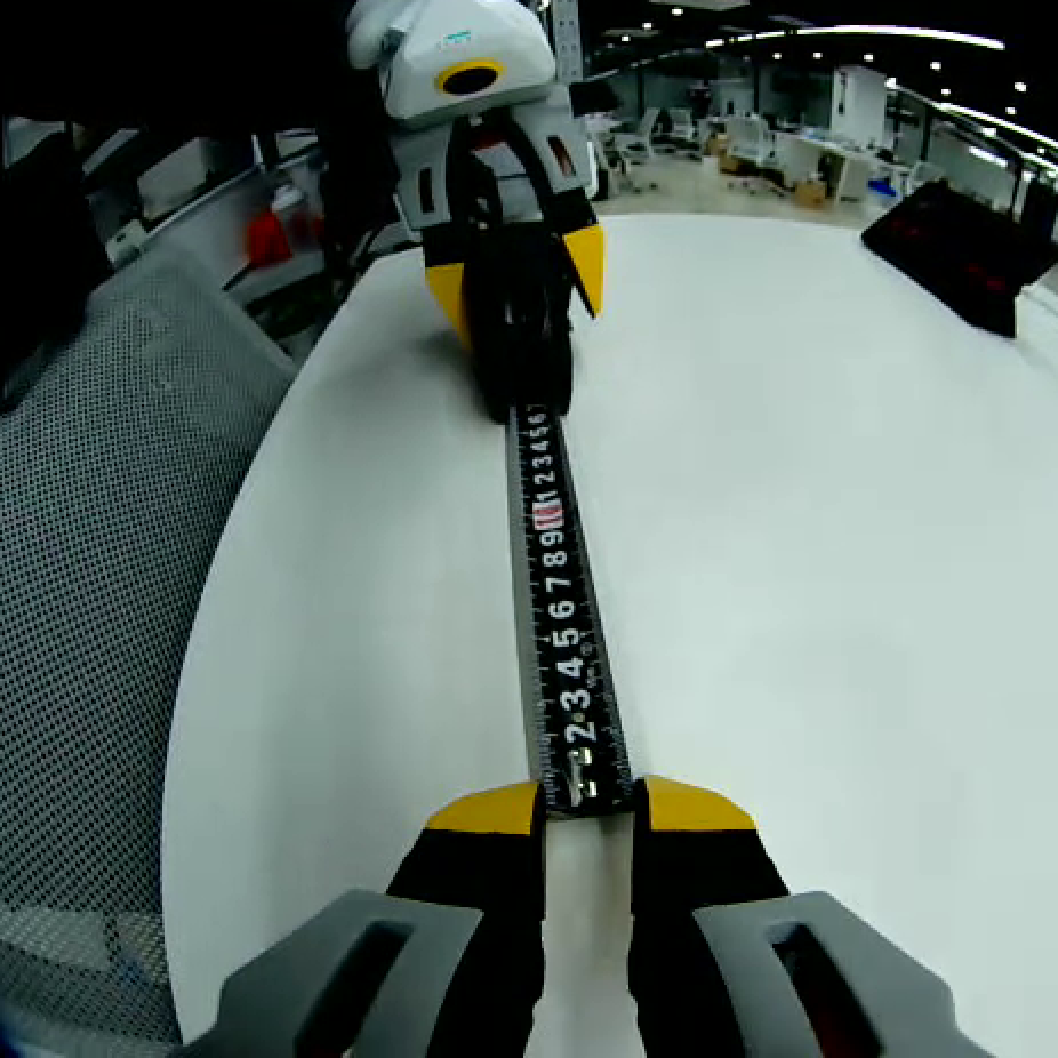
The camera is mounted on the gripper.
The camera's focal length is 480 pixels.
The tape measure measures 2.5 cm across.
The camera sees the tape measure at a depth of 11.8 cm.
